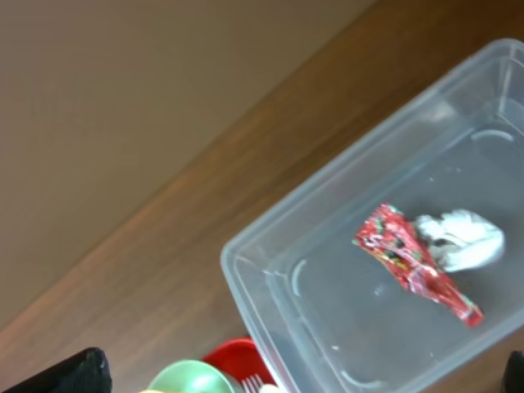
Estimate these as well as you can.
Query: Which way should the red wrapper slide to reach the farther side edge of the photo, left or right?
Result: Left.
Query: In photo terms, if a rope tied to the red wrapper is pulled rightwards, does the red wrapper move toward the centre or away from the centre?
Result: Away from the centre.
